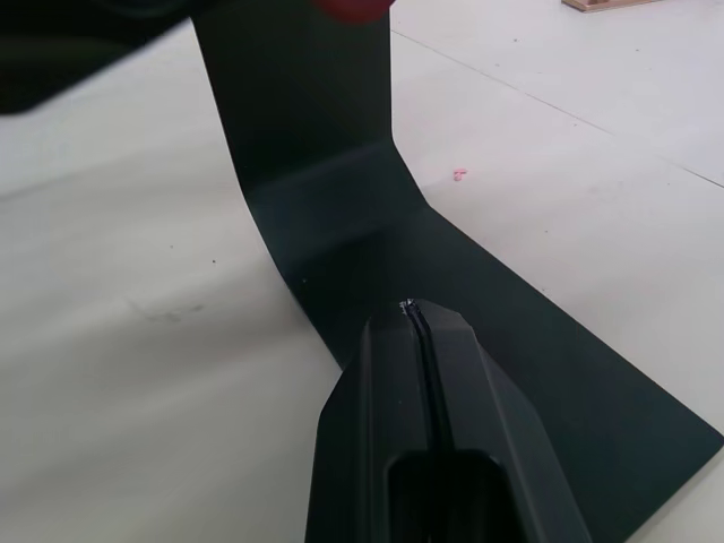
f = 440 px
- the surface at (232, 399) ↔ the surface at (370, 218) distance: 0.066 metres.
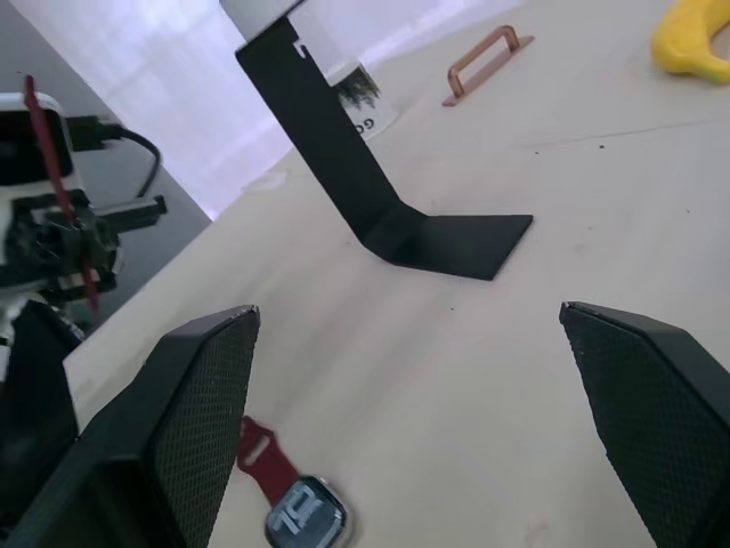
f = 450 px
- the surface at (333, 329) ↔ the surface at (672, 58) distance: 0.288 metres.
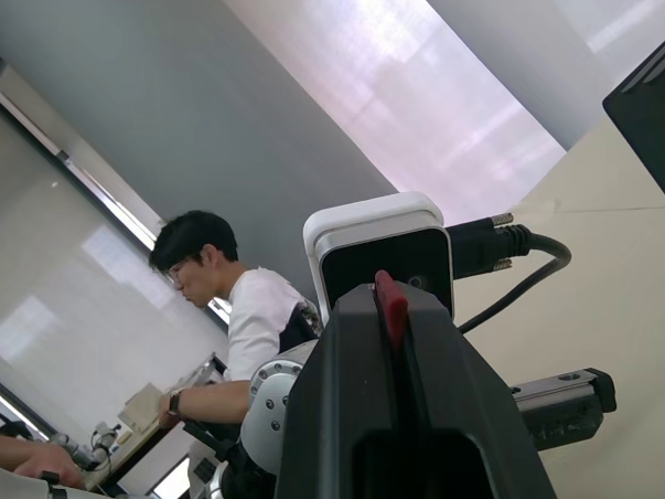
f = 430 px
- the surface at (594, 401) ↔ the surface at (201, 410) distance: 1.022 metres.
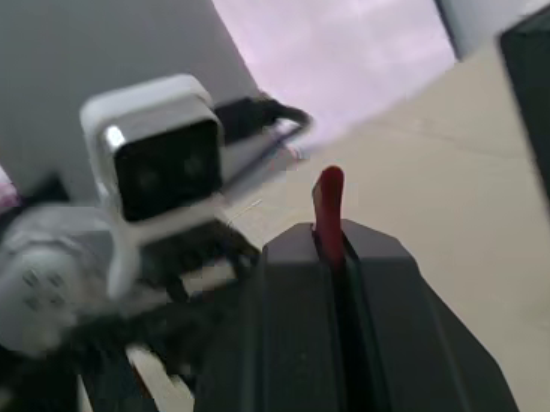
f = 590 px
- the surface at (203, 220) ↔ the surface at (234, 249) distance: 0.018 metres.
